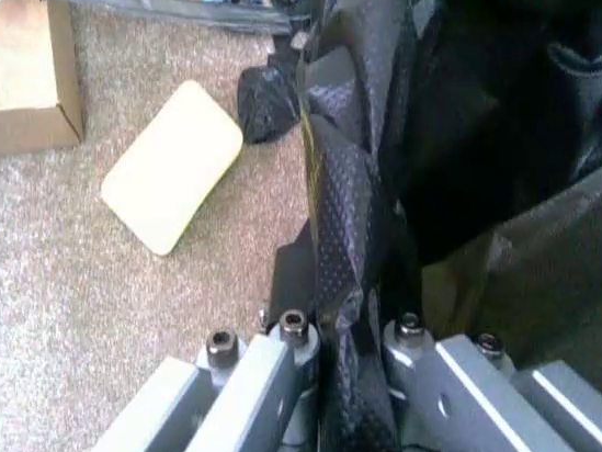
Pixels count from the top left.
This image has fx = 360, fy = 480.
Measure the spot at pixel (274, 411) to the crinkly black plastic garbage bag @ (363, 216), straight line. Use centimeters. 4.2 centimeters
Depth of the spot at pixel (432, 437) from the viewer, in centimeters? 8.7 centimeters
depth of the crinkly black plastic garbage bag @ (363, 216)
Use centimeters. 9.2 centimeters
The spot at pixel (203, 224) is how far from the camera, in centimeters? 32.9 centimeters
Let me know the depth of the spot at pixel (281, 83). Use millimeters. 373 millimeters
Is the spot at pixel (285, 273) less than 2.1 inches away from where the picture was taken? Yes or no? no
